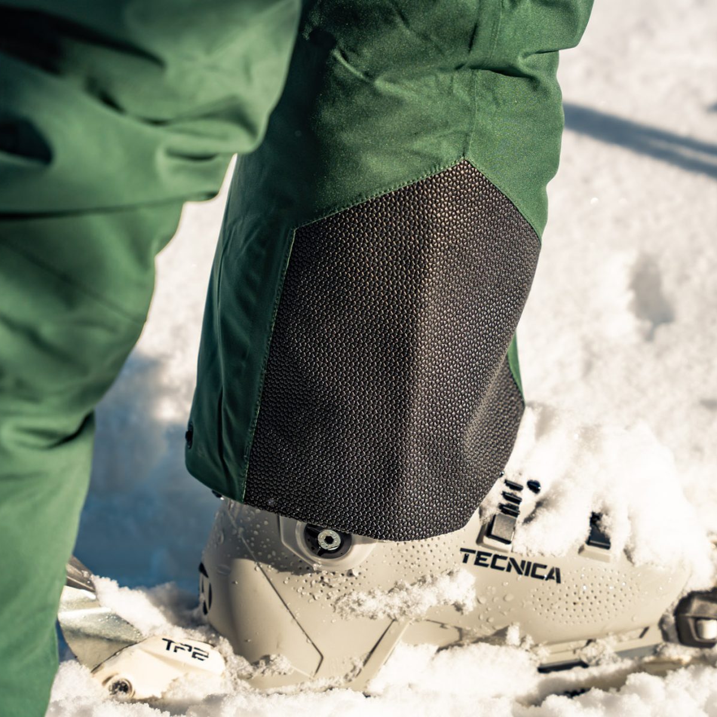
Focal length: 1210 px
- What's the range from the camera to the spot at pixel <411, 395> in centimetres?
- roughly 62.3 centimeters
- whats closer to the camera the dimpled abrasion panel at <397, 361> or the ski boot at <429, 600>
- the dimpled abrasion panel
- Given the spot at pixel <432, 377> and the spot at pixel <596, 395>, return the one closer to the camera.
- the spot at pixel <432, 377>
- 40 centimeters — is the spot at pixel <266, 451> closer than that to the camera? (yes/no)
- no
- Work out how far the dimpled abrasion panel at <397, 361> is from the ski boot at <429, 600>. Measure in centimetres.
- roughly 17.2 centimeters
